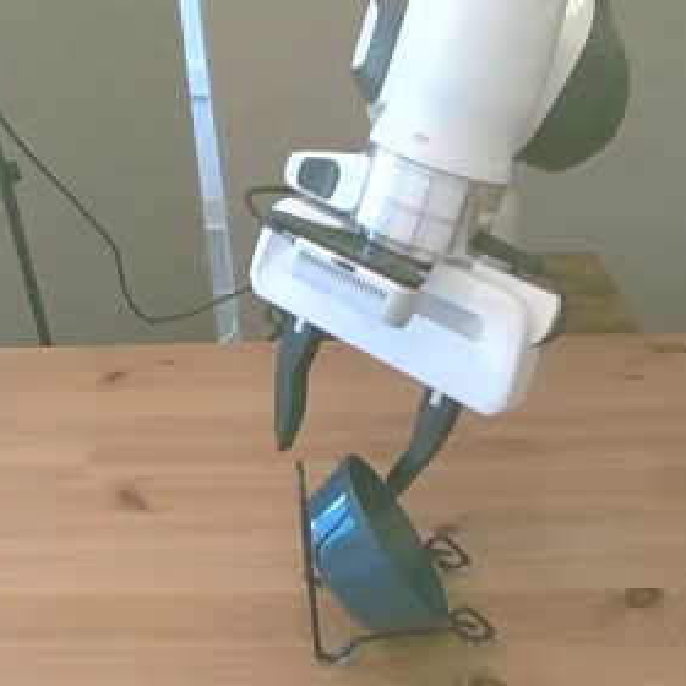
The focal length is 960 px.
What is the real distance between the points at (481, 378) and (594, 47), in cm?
22.8
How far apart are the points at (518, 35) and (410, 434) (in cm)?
24.1
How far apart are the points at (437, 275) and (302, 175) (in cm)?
10.6
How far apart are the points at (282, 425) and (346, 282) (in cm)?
11.6
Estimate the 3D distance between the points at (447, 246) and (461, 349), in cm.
6.1
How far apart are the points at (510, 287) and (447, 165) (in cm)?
7.8
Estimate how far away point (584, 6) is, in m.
0.641
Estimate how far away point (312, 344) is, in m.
0.640
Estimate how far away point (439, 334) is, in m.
0.576
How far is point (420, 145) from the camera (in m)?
0.534
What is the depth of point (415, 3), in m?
0.530
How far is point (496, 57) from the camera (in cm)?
51.0
